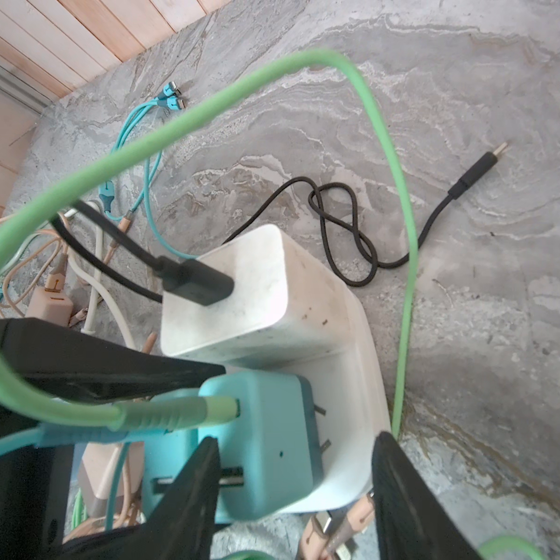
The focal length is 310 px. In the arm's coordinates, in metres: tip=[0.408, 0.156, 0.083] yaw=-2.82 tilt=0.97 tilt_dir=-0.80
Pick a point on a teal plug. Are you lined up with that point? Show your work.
Teal plug: pixel (265, 437)
Spot straight below the gripper: (285, 452)
Gap right in the picture ~ -0.003 m
Gap up in the picture ~ 0.004 m
Picture right, in the arm's axes = (cos(yaw), sin(yaw)) = (cos(-2.82), sin(-2.82)) = (-0.949, -0.316)
Picture up, in the arm's axes = (-sin(yaw), cos(yaw)) = (0.316, -0.949)
Move = gap right * picture right + gap up * picture up = -0.003 * (-0.949, -0.316) + 0.004 * (0.316, -0.949) = (0.004, -0.003) m
New position = tip + move = (0.408, 0.156) + (0.004, -0.003) = (0.412, 0.153) m
Length of the move = sqrt(0.004**2 + (-0.003)**2) = 0.005 m
Lined up (within 0.02 m)? 0.005 < 0.02, so yes
